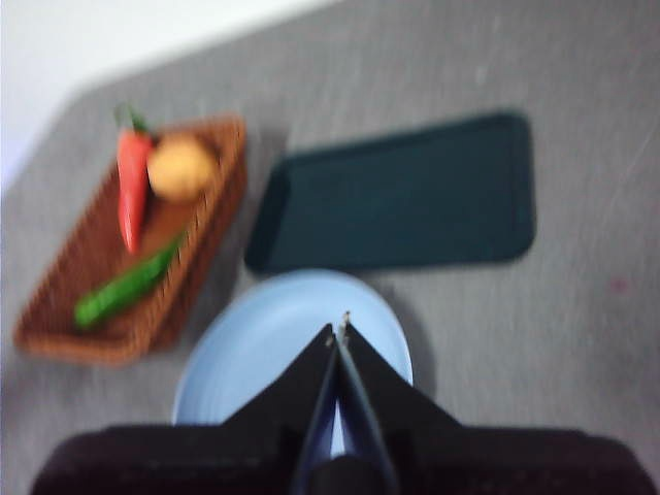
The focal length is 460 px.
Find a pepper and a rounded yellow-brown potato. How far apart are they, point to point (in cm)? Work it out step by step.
Pepper: pixel (122, 291), depth ≈ 47.2 cm
Rounded yellow-brown potato: pixel (182, 167), depth ≈ 50.3 cm
Difference across the image ≈ 14.0 cm
Depth difference = 50.3 - 47.2 = 3.1 cm
Straight-line distance = √(difference across the image² + depth difference²) = √(14.0² + 3.1²) = 14.3 cm
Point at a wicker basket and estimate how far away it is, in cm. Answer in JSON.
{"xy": [93, 257], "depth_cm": 52.9}
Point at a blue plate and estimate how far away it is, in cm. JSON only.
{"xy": [255, 339], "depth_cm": 41.3}
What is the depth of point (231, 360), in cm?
40.9
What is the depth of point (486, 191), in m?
0.39
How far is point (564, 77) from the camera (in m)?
0.42
